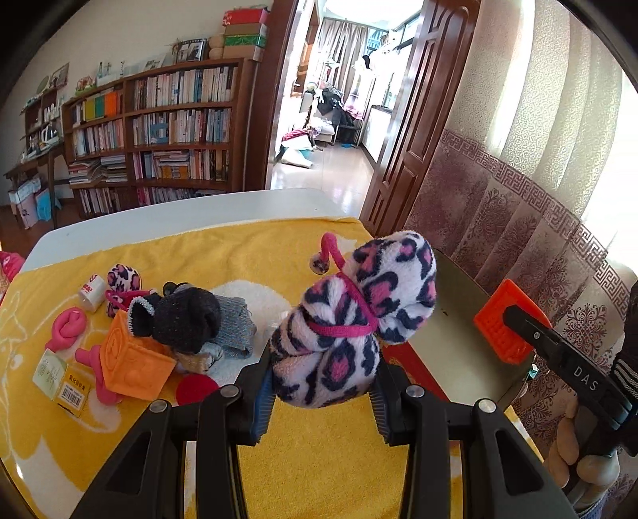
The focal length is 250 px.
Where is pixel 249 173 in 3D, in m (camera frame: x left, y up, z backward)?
(0.487, 0.704, -1.453)

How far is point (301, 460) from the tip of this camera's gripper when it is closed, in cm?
12.3

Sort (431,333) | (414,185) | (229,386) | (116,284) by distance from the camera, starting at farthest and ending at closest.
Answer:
(414,185), (431,333), (116,284), (229,386)

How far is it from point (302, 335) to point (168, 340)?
13.5 centimetres

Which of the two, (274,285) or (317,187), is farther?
(317,187)

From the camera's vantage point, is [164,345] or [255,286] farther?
[255,286]

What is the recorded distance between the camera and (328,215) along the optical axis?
0.50 meters

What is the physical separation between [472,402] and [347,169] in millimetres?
3286

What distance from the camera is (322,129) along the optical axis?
11.420 ft

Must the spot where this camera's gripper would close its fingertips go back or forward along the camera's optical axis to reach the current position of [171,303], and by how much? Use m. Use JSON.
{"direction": "forward", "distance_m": 0.032}

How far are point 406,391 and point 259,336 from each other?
0.20 metres

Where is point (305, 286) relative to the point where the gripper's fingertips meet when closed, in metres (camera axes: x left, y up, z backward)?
(0.023, 0.027, -0.195)

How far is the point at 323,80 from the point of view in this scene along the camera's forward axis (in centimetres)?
352.5

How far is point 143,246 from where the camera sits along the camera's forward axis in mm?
327

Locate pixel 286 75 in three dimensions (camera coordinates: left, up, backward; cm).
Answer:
(23.3, 129.2, -113.0)

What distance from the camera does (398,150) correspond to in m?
1.16

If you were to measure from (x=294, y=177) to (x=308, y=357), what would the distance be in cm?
270.7

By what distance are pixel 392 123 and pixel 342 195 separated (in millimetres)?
1188

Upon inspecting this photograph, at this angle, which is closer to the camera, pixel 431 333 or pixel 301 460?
pixel 301 460

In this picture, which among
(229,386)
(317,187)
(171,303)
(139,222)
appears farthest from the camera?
(317,187)

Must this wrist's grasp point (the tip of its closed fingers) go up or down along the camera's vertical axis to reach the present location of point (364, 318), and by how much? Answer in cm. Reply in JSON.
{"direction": "up", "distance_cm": 2.1}

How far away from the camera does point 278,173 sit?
253.5 centimetres

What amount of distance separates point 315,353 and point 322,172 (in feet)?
9.91

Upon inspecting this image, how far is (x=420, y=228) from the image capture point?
2.706 ft

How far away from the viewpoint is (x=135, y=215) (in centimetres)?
39.8

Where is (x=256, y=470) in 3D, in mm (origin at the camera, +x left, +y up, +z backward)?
(55, -155, -152)

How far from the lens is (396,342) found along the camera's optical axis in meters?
0.10
